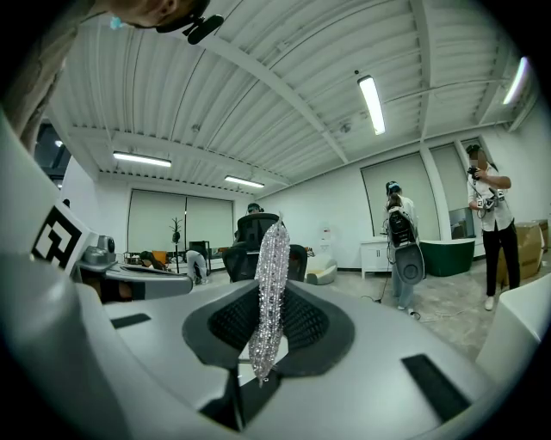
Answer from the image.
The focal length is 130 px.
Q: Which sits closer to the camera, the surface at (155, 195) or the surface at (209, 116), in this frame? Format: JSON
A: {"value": "surface at (209, 116)"}
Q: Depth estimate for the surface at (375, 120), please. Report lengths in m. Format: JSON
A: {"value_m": 1.34}
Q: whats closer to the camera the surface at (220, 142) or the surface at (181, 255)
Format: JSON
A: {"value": "surface at (220, 142)"}
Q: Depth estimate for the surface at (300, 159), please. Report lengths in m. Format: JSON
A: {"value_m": 3.00}
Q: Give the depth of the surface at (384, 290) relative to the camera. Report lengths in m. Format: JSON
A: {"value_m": 1.49}
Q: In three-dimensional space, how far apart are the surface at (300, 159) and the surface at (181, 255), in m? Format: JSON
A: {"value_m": 4.29}
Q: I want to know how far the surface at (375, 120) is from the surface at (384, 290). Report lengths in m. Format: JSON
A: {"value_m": 2.58}
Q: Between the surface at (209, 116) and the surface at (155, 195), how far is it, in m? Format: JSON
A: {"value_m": 3.09}
